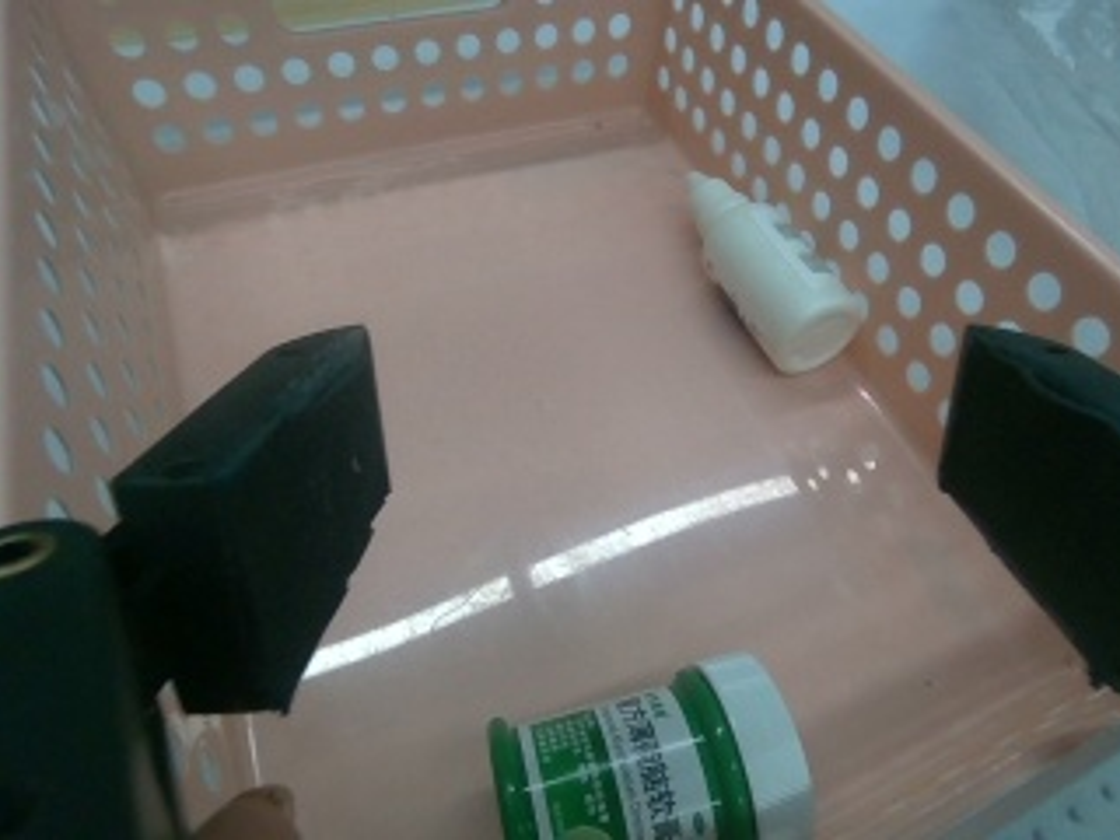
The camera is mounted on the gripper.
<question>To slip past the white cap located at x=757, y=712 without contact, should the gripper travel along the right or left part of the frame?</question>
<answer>left</answer>
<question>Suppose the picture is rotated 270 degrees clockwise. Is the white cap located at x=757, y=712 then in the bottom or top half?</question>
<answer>top</answer>
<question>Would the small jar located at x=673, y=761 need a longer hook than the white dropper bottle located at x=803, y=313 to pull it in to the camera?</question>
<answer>no</answer>
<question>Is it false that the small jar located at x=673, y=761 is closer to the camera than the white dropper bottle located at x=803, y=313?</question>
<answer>no</answer>
